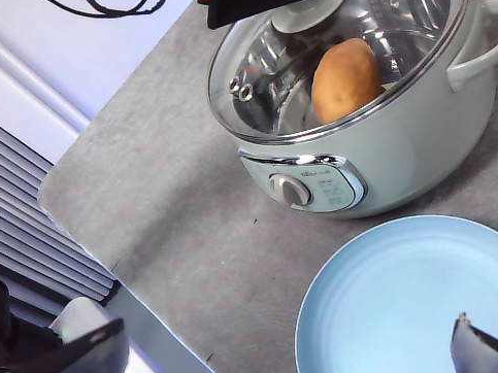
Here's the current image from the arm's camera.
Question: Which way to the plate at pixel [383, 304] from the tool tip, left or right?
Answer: I'm going with right.

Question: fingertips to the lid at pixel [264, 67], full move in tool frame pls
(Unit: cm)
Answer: It's 2.6 cm left, 6.6 cm up and 38.6 cm forward in the gripper's frame.

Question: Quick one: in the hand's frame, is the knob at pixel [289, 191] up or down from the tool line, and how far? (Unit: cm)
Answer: Shift 3.2 cm down.

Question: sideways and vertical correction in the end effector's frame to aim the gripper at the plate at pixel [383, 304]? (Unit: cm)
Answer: It's 7.9 cm right and 12.3 cm down.

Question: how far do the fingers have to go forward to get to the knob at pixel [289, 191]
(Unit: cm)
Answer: 27.3 cm ahead.

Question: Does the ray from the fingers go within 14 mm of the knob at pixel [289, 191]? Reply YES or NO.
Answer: NO

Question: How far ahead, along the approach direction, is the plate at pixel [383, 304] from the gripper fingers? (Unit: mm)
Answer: 238 mm ahead.

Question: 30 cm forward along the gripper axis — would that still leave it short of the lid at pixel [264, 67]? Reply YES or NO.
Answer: YES

